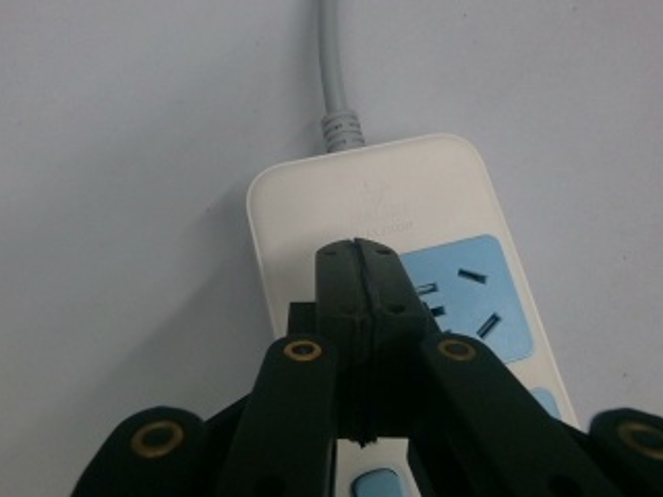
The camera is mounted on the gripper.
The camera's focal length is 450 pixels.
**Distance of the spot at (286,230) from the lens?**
11.9cm

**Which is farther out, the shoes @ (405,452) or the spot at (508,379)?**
not in view

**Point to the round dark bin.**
no round dark bin in view

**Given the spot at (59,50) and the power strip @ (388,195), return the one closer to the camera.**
the power strip @ (388,195)

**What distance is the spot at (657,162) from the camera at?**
17.2cm

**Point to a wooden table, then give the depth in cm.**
no wooden table in view

